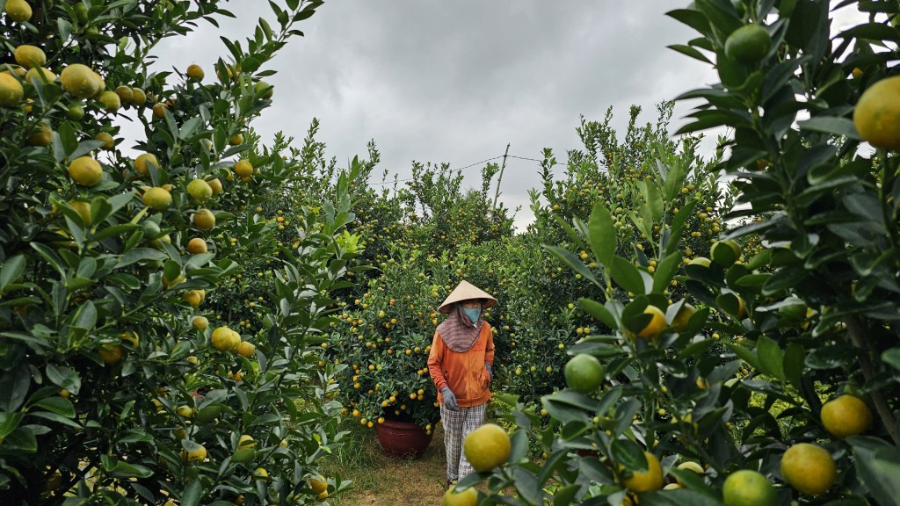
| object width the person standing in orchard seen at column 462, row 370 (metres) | 0.52 |
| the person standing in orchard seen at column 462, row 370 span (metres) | 1.62 |
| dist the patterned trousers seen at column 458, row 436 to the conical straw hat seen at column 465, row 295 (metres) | 1.15 |
